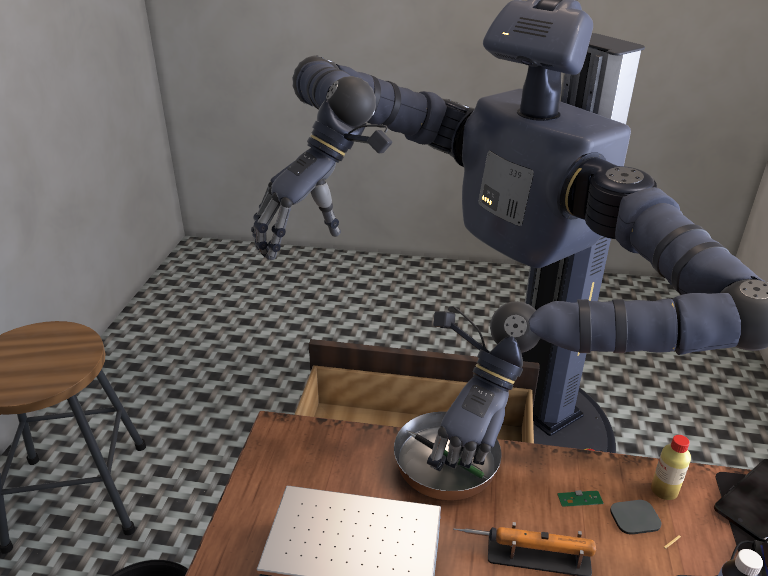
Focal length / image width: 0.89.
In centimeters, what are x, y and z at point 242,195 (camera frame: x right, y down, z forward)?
(-61.2, -40.0, 298.2)

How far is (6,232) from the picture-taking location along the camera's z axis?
1.957 metres

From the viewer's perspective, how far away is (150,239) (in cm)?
281.9

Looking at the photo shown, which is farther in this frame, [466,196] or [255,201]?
[255,201]

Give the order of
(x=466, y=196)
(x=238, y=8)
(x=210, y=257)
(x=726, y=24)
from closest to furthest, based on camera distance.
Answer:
(x=466, y=196) → (x=726, y=24) → (x=238, y=8) → (x=210, y=257)

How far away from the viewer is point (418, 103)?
1393 millimetres

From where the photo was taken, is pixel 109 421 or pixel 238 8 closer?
pixel 109 421

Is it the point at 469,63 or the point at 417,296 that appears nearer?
the point at 469,63

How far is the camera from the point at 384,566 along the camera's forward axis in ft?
2.589

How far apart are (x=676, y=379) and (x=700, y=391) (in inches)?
3.29

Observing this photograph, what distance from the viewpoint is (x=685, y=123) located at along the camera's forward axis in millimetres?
2521

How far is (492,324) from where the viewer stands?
968mm

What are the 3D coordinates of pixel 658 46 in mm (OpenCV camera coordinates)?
(954, -839, 2395)

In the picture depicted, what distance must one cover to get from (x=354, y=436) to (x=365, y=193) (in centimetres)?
192.2

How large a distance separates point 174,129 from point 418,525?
2416mm

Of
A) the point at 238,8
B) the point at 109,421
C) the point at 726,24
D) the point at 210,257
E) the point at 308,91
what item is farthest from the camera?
the point at 210,257

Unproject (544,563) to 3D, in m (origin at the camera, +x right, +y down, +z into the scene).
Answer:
(0.204, 0.350, 0.877)

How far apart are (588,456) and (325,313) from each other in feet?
5.563

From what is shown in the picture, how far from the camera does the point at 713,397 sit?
7.401ft

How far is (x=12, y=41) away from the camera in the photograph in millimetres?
1908

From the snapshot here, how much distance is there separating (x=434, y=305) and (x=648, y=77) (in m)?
1.131

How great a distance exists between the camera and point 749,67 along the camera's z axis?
2.385 meters

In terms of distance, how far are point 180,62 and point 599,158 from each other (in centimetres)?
200.9
